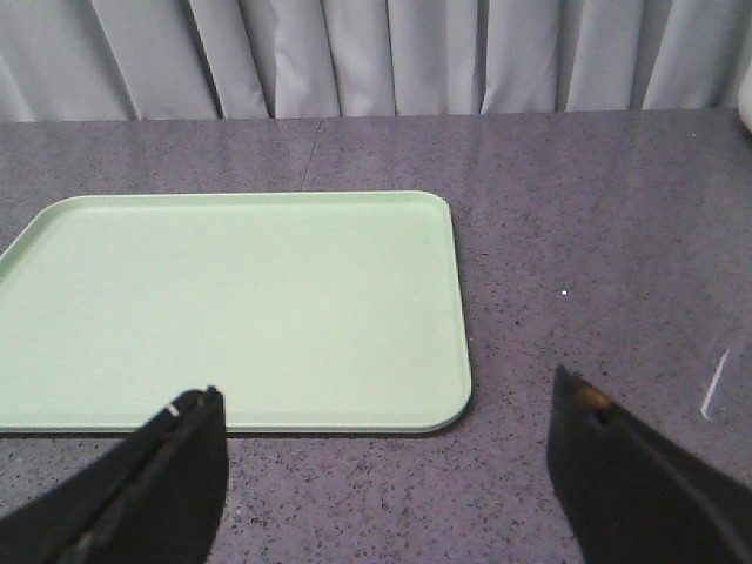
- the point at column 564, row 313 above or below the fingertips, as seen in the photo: above
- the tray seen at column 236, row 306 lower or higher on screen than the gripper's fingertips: higher
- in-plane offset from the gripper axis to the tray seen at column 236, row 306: 0.108 m to the left, 0.109 m down
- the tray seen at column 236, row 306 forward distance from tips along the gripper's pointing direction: 0.300 m
